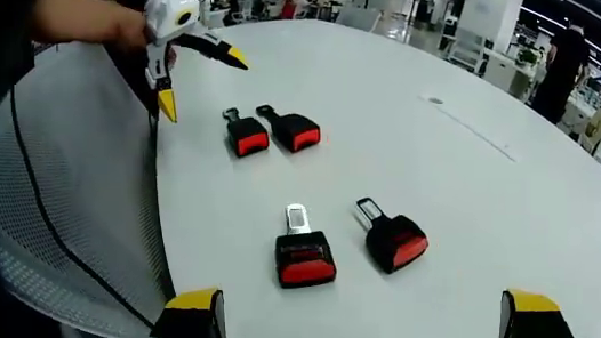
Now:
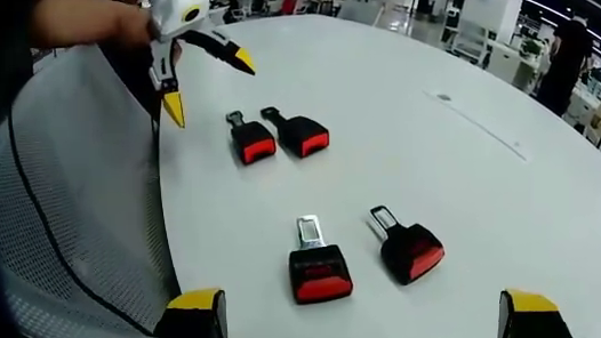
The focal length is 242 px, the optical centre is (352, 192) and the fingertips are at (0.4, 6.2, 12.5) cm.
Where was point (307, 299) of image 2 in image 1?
[292, 283]
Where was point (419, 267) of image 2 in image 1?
[403, 256]
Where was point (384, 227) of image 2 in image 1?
[369, 218]
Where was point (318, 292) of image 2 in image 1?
[302, 276]
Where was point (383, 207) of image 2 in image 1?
[369, 199]
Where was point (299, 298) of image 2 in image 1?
[284, 281]
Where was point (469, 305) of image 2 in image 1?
[454, 296]
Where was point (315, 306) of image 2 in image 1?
[300, 290]
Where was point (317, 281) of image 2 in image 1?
[301, 264]
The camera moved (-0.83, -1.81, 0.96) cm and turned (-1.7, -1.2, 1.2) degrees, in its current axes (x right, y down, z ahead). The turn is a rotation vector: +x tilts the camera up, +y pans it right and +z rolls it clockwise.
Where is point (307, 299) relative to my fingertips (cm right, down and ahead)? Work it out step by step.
Same point in image 1: (292, 283)
Lens distortion: too large to triangulate
Estimated depth: about 19.5 cm
Right of the camera: about -3.9 cm
Down from the camera: about 9.5 cm
Offset = (right, down, depth) - fingertips = (-3.9, 9.5, 19.5) - (0.4, 6.2, 12.5) = (-4.3, 3.3, 7.0) cm
Would closing now pinch that exact spot? no
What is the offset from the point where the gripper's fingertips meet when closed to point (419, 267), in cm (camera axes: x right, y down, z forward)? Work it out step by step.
Same point in image 1: (403, 256)
Lens distortion: too large to triangulate
Estimated depth: about 22.0 cm
Right of the camera: about 6.5 cm
Down from the camera: about 7.3 cm
Offset = (right, down, depth) - fingertips = (6.5, 7.3, 22.0) - (0.4, 6.2, 12.5) = (6.1, 1.1, 9.5) cm
Would closing now pinch that exact spot? no
